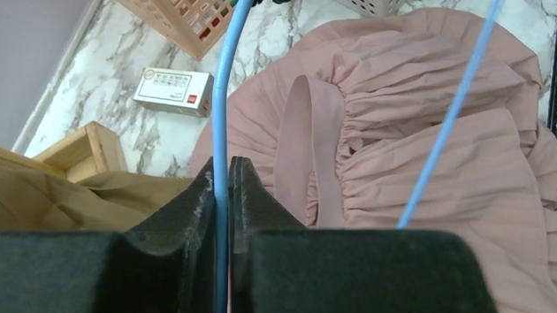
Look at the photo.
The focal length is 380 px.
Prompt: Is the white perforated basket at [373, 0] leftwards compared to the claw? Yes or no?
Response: no

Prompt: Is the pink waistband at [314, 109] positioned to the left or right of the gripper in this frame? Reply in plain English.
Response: Hmm, right.

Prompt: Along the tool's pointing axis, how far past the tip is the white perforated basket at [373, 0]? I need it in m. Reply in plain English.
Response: Around 0.325 m forward.

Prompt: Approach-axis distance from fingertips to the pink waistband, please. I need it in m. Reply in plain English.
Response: 0.161 m or so.

